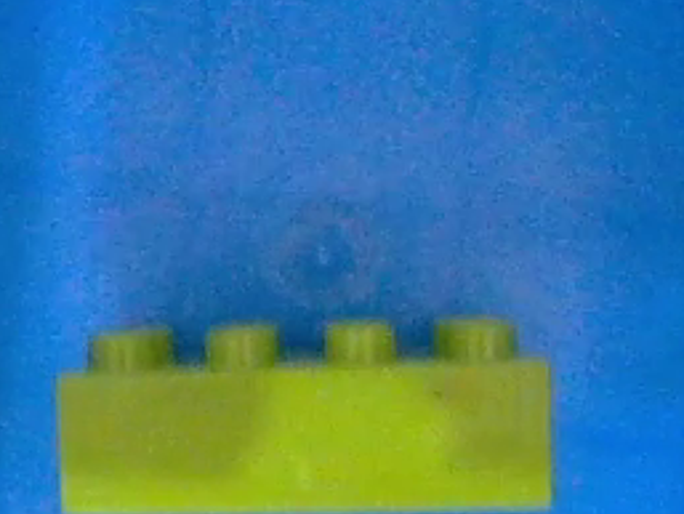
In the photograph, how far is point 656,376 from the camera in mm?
166

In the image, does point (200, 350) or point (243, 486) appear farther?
point (200, 350)

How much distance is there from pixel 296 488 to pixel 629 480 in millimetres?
59

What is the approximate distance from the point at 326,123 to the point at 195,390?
5.0 cm

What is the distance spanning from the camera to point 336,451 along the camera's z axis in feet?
0.454

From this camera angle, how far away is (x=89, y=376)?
13.9cm

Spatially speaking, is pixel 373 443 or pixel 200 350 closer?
pixel 373 443

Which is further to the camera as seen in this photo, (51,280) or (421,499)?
(51,280)

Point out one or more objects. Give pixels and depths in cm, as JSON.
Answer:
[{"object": "lime green lego", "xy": [304, 424], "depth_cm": 13.8}]

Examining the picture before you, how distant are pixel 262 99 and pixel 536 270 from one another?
0.164 feet

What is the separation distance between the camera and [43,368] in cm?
16.4

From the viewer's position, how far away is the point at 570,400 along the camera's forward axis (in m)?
0.166

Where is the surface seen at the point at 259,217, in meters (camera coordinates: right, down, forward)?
(-0.013, -0.006, 0.166)

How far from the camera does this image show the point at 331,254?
0.544 ft

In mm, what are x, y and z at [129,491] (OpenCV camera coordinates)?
(-29, 32, 137)

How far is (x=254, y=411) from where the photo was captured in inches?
5.45

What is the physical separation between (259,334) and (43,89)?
0.055 m

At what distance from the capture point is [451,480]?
0.138 metres
